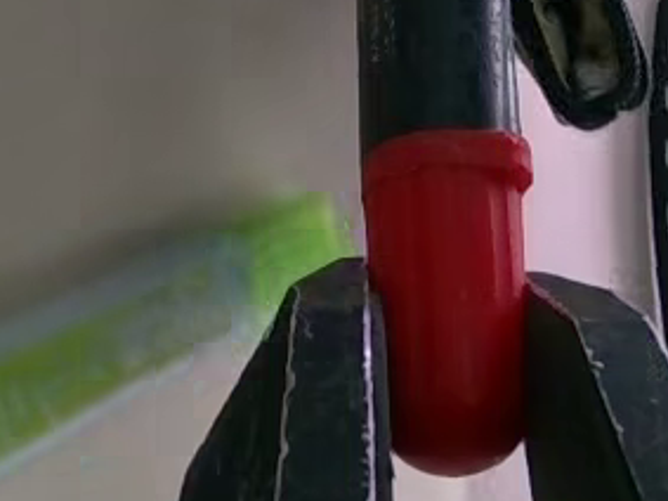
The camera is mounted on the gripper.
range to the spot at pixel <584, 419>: 2.9 in
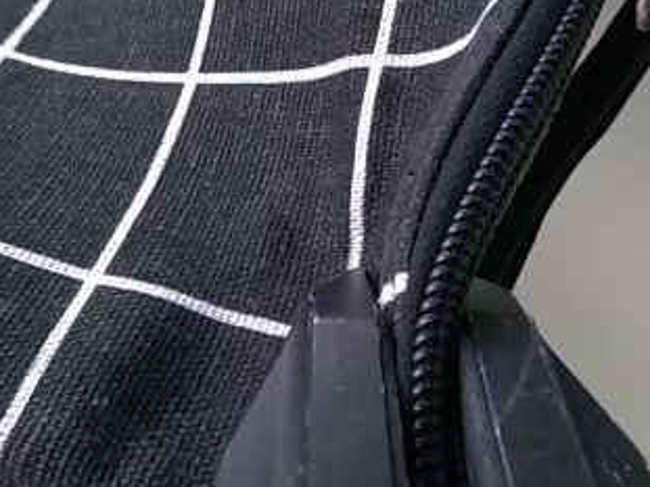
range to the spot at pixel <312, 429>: 2.5 in
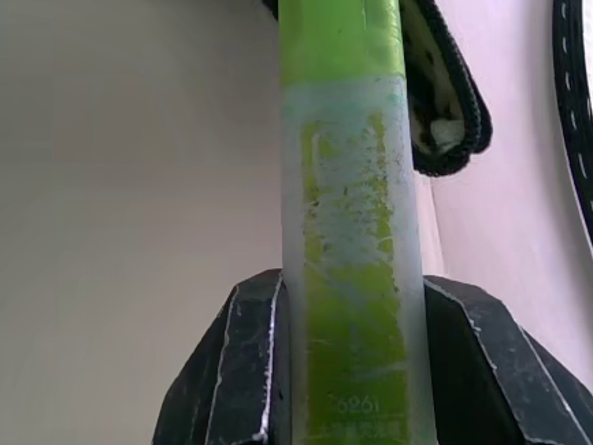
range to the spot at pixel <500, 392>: 2.4 in
